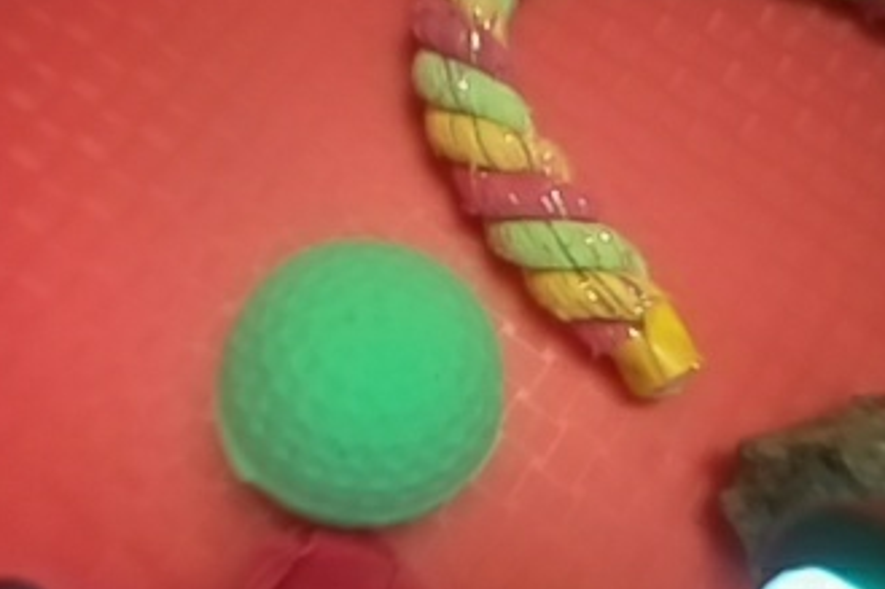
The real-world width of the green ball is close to 3.8 centimetres.
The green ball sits 11.4 centimetres from the camera.
